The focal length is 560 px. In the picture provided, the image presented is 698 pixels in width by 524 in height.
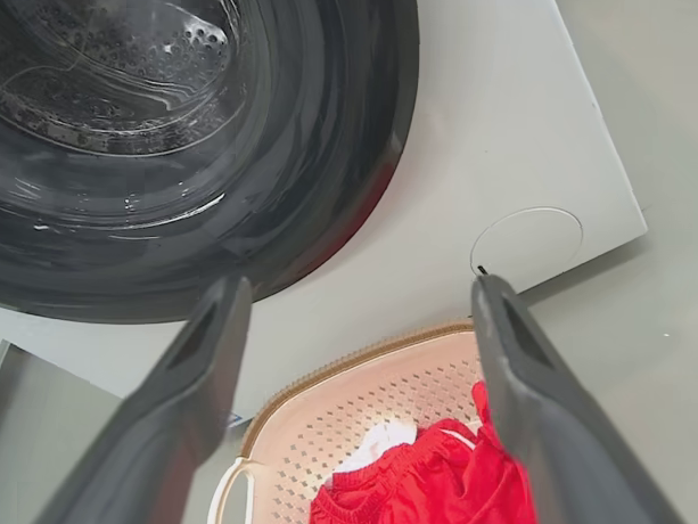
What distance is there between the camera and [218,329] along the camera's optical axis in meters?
0.10

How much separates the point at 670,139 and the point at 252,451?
56.8 cm

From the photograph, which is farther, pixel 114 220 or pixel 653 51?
pixel 653 51

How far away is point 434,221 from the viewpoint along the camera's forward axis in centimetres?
49.3

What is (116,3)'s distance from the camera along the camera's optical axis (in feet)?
1.31

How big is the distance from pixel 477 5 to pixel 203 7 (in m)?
0.18

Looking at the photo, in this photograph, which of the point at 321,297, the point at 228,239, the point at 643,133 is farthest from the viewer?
the point at 643,133

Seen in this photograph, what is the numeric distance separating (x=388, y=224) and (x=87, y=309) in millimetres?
281

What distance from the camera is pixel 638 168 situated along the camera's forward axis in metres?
0.62

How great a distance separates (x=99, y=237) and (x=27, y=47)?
155mm

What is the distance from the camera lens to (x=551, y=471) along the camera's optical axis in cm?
7.3

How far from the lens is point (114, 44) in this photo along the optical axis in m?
0.42

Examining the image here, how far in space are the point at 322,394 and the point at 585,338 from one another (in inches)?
10.50

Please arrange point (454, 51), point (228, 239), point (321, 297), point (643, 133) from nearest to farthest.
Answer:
point (454, 51) < point (228, 239) < point (321, 297) < point (643, 133)

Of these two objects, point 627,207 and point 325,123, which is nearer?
point 325,123

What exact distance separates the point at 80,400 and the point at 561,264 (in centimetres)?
84.3

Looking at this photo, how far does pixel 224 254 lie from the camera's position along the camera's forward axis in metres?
0.46

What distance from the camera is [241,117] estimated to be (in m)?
0.42

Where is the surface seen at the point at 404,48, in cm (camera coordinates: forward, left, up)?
(36.2, -3.7, 13.7)

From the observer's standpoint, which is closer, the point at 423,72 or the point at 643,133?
the point at 423,72

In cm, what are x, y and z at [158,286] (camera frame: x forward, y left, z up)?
(49.4, 16.3, -2.2)

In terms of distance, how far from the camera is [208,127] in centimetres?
44.3

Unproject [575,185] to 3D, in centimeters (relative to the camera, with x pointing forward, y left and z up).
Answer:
(47.5, -19.8, 6.7)
